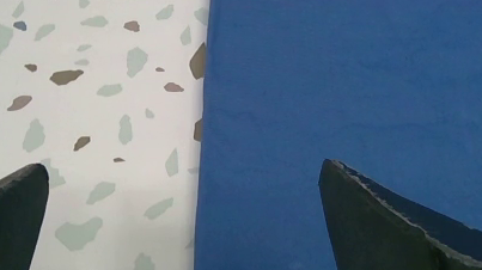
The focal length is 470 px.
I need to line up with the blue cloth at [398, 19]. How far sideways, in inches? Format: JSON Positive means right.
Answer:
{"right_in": 4.7}
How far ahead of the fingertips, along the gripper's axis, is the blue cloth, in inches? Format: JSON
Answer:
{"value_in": 5.4}
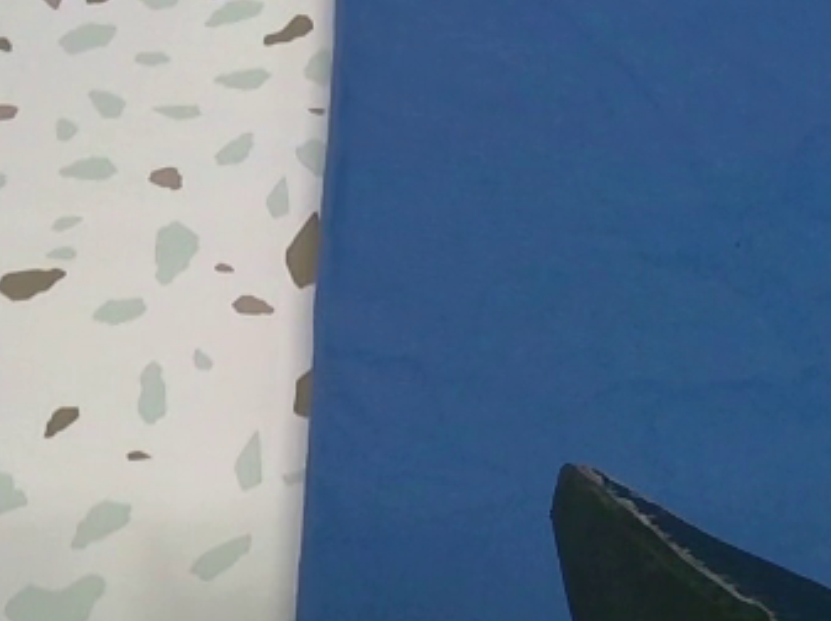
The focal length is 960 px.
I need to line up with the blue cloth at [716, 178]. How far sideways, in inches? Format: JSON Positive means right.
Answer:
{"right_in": 4.6}
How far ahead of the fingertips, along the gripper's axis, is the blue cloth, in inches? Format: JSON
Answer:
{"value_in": 5.1}
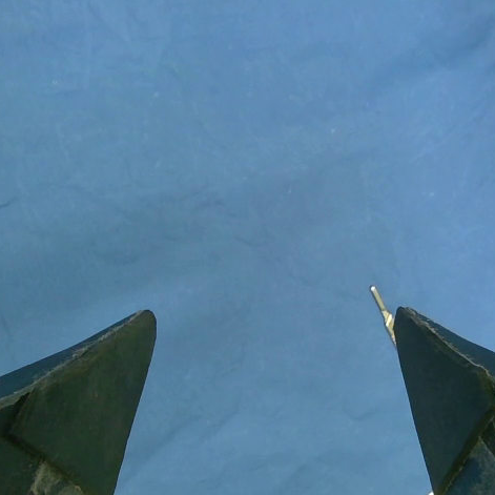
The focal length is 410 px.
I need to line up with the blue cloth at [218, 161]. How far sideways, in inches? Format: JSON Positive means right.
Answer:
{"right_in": -1.7}
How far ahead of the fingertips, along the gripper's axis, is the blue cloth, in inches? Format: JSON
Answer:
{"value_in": 5.5}
